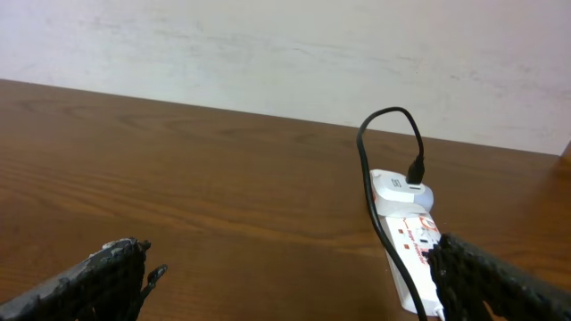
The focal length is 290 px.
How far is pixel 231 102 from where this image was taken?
2.029ft

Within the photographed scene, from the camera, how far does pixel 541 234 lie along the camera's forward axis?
38.3 centimetres

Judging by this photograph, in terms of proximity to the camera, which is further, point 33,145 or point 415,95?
point 415,95

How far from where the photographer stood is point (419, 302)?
0.840 feet

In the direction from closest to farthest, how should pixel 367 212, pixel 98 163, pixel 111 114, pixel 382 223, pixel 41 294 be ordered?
pixel 41 294
pixel 382 223
pixel 367 212
pixel 98 163
pixel 111 114

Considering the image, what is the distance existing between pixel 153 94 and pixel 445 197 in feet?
1.936

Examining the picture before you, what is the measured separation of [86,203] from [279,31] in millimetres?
420

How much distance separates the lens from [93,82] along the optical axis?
61.9 cm

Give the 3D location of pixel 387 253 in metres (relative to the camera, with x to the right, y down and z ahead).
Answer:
(0.116, 0.105, 0.319)

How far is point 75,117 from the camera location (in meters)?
0.530

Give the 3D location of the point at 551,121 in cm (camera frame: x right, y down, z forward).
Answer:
(55.0, -7.7, 58.6)

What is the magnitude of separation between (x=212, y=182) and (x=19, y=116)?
0.408 metres

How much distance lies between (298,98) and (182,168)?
11.41 inches

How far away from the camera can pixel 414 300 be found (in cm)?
25.9

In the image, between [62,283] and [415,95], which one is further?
[415,95]

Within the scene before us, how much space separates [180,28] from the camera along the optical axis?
0.550 metres

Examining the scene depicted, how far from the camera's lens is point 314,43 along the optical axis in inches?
21.48
